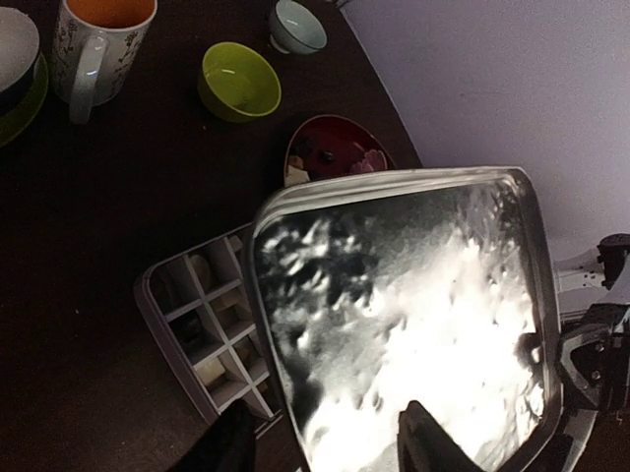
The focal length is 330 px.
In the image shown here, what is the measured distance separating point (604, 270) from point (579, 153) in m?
0.286

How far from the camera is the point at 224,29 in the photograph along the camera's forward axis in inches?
16.52

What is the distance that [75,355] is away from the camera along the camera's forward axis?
0.222 metres

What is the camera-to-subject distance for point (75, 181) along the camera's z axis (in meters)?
0.251

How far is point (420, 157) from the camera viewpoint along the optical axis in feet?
2.661

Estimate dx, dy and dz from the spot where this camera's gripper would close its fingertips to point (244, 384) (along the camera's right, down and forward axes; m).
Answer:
(-0.074, 0.076, 0.191)

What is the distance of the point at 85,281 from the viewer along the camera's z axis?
24.3cm

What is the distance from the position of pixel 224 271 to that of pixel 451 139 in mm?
659

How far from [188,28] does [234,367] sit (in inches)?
17.43

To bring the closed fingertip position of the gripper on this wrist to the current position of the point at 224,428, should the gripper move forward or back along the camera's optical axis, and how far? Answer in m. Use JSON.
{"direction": "back", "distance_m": 0.019}

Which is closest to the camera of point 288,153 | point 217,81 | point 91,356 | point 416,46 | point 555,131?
point 91,356

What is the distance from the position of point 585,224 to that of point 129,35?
2.916 ft

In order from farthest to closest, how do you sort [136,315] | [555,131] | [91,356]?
[555,131], [136,315], [91,356]

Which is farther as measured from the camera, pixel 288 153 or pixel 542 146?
pixel 542 146

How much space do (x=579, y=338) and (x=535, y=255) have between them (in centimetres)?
6.7

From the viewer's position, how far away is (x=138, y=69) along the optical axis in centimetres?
31.4

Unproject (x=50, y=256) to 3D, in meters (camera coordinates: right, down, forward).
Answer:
(-0.240, 0.009, 0.224)

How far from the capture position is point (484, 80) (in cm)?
63.3

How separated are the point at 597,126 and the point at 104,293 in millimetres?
887

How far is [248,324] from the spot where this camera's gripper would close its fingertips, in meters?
0.230

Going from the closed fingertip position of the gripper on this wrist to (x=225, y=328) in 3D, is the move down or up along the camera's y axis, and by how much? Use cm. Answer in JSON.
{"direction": "down", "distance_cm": 3.0}

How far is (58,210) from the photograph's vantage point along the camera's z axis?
23.6 cm

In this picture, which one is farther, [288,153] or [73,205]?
[288,153]

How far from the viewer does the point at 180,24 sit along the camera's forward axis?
1.195ft

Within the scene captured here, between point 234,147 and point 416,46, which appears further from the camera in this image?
point 416,46

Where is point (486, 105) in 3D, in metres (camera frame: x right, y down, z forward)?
(0.377, -0.324, 0.657)

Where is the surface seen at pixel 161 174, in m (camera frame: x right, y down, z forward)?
(-0.172, -0.076, 0.319)
